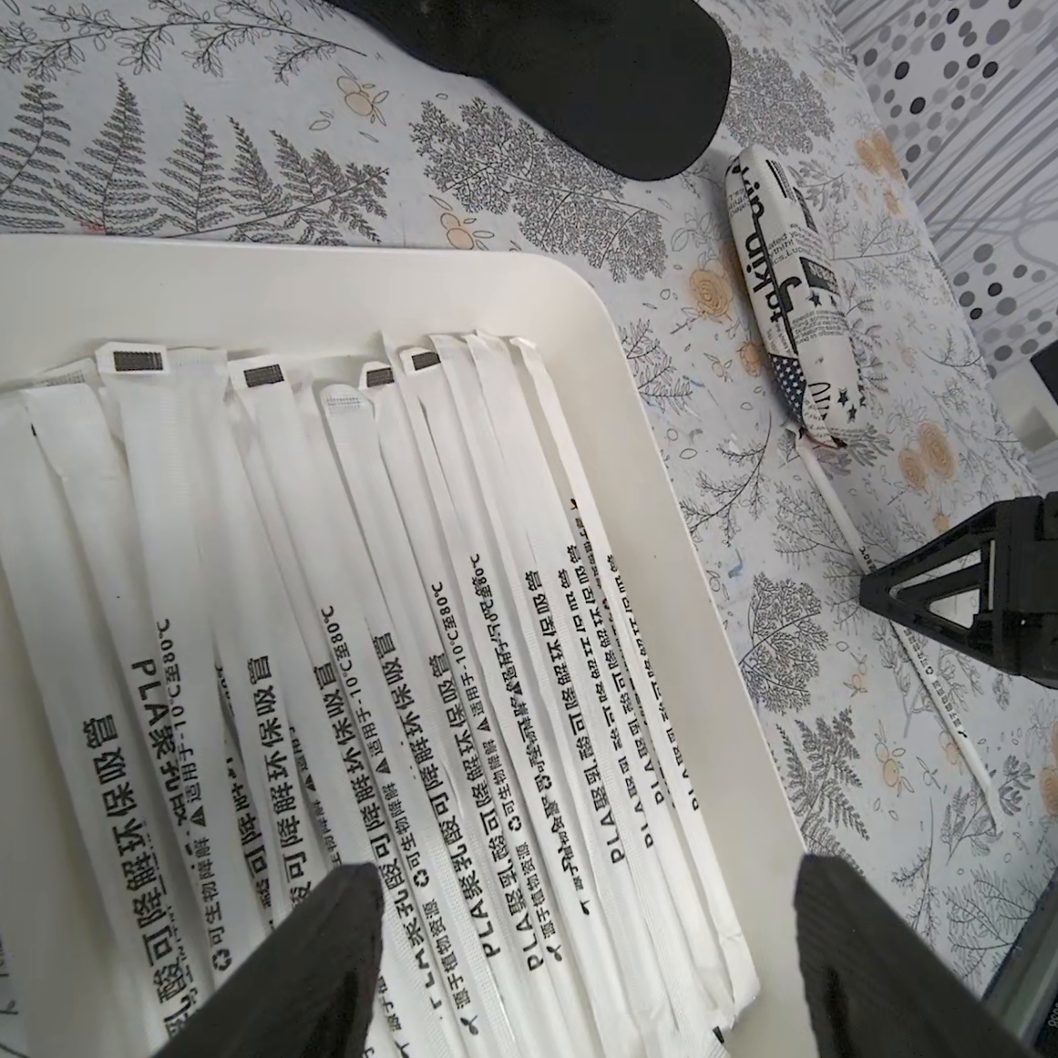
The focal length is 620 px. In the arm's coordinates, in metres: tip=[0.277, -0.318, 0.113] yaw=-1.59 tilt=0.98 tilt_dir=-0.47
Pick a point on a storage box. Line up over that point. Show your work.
Storage box: at (0, 307)
Spot straight below the gripper: (402, 848)
Offset right in the image ≈ -0.108 m
Offset up in the image ≈ 0.109 m
Image right, in the arm's axes = (cos(yaw), sin(yaw)) = (cos(-1.59), sin(-1.59)) = (-0.019, -1.000)
Image up, in the arm's axes = (-sin(yaw), cos(yaw)) = (1.000, -0.019)
Move = offset right × image right + offset up × image up = -0.108 × (-0.019, -1.000) + 0.109 × (1.000, -0.019) = (0.111, 0.106) m
New position = tip + move = (0.277, -0.318) + (0.111, 0.106) = (0.388, -0.212) m
Length of the move = √(0.111² + 0.106²) = 0.153 m
Lined up before moving (within 0.02 m)? 0.153 ≥ 0.02, so no
